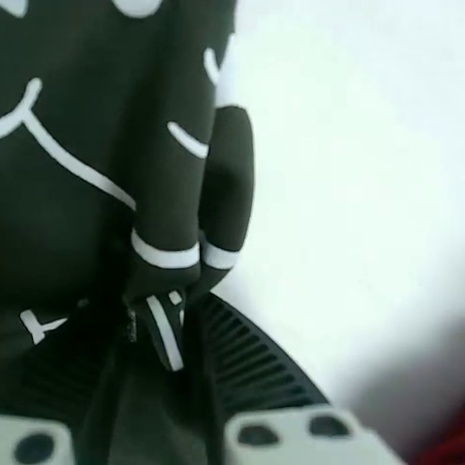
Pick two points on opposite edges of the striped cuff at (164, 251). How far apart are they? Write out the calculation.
True span ≈ 1.7 cm
Opposite edges: (131, 245), (199, 259)
Apparent span = sqrt((199 - 131)^2 + (259 - 245)^2) = 69 px
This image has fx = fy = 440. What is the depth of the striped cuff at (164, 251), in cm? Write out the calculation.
Depth = focal length * true span / apparent span = 440 * 1.7 / 69 = 10.8 cm
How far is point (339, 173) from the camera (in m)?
0.11
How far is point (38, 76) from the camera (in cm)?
10.1
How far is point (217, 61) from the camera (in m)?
0.10
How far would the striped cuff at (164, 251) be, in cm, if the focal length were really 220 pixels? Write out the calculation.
Depth = focal length * true span / apparent span = 220 * 1.7 / 69 = 5.4 cm
